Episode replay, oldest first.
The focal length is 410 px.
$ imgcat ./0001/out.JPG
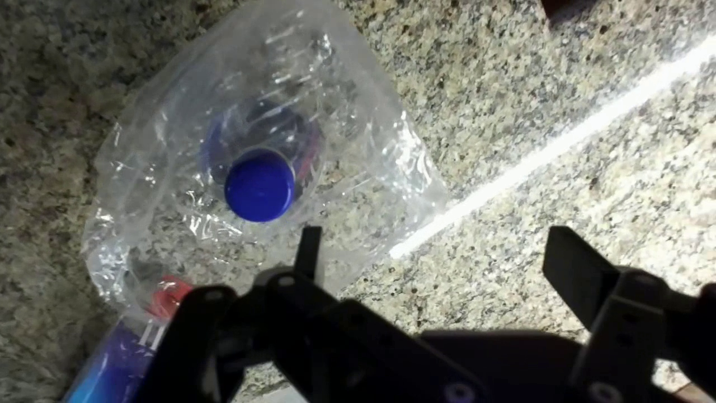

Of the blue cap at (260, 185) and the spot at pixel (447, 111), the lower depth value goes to the blue cap at (260, 185).
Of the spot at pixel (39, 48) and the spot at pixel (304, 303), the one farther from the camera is the spot at pixel (39, 48).
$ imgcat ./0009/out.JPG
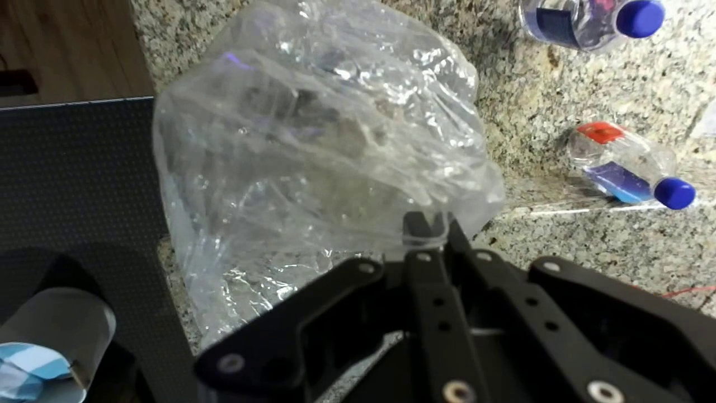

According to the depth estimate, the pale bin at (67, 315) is 1.546 m from the camera.
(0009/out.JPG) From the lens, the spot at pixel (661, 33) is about 0.517 m away.
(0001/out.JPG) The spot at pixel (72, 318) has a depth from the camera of 0.336 m.
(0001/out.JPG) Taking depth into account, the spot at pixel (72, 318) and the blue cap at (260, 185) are 0.268 m apart.
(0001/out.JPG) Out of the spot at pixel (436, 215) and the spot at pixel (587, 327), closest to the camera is the spot at pixel (587, 327).
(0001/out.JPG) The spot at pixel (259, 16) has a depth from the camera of 0.315 m.
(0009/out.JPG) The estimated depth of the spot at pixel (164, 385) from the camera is 1.969 m.
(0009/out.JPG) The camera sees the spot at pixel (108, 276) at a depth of 1.662 m.
